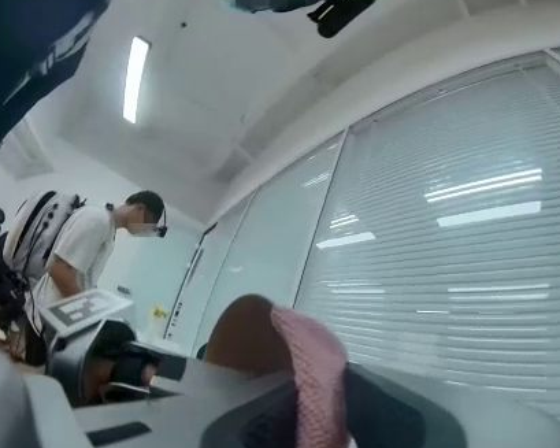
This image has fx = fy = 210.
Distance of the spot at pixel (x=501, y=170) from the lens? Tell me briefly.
Roughly 0.33 metres.
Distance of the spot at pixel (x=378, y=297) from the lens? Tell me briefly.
Roughly 0.44 metres.
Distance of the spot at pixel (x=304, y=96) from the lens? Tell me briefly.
Roughly 2.03 metres.
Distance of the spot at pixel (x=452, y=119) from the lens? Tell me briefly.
Roughly 0.55 metres.
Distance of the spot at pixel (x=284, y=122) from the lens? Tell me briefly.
Roughly 2.35 metres.
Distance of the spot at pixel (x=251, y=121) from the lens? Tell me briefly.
Roughly 2.41 metres.
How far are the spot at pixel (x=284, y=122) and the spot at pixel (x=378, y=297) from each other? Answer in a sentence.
It comes to 2.34 metres.
